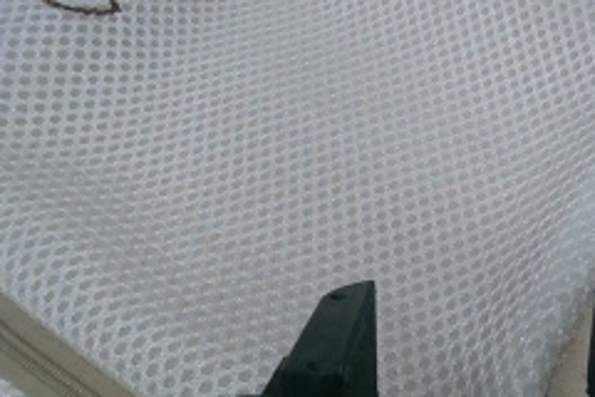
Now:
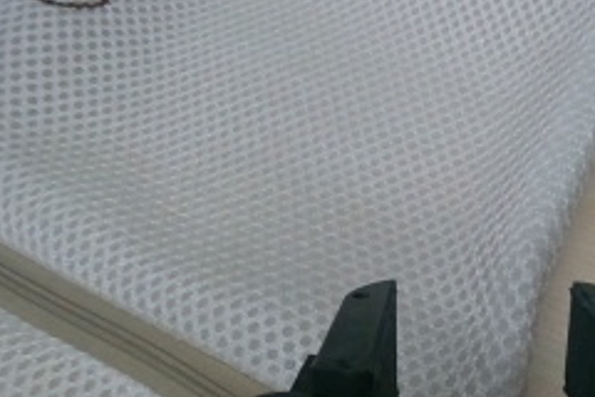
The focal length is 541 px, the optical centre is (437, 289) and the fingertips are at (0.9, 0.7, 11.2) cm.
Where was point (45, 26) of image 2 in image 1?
[47, 29]
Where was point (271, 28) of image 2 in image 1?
[289, 54]
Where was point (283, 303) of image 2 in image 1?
[263, 341]
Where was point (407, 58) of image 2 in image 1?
[430, 103]
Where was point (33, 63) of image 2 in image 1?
[28, 68]
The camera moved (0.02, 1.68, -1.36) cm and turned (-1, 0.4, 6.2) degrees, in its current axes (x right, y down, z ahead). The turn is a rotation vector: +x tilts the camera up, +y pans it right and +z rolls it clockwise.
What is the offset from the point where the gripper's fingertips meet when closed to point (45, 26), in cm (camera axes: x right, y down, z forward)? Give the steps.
In image 1: (47, 29)
Lens distortion: small
With the camera's turn undone = (47, 29) rotated by (1, -0.4, -6.2) degrees = (11, 60)
Disparity in x = 11 - 45 = -34 px
Pixels from centre = 11 - 437 = -426 px
Depth = (focal length * move right - pixels from centre * move ahead) / disparity = (541 * 0.02 - (-426) * (-1.36)) / (-34) = (10.82 - 579.36) / (-34) = -568.54 / (-34) = 16.7 cm
Right of the camera = (x - centre x) * depth / focal length = (45 - 437) * 16.7 / 541 = -12.1 cm
Down from the camera = (y - centre y) * depth / focal length = (26 - 289) * 16.7 / 541 = -8.1 cm
From the fingertips = (right, down, depth) - fingertips = (-12.1, -8.1, 16.7) - (0.9, 0.7, 11.2) = (-13.0, -8.8, 5.5) cm
Is that point where the fingertips would close? no
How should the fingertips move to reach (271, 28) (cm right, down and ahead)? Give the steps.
In image 1: (289, 54)
Lens distortion: small
With the camera's turn undone = (289, 54) rotated by (1, -0.4, -6.2) degrees = (259, 60)
Disparity in y = 60 - 28 = 32 px
Pixels from centre = 60 - 289 = -229 px
Depth = (focal length * move down - pixels from centre * move ahead) / disparity = (541 * 1.68 - (-229) * (-1.36)) / 32 = (908.88 - 311.44) / 32 = 597.44 / 32 = 18.7 cm
Right of the camera = (x - centre x) * depth / focal length = (271 - 437) * 18.7 / 541 = -5.7 cm
Down from the camera = (y - centre y) * depth / focal length = (28 - 289) * 18.7 / 541 = -9.0 cm
From the fingertips = (right, down, depth) - fingertips = (-5.7, -9.0, 18.7) - (0.9, 0.7, 11.2) = (-6.6, -9.7, 7.5) cm
Is that point where the fingertips would close? no
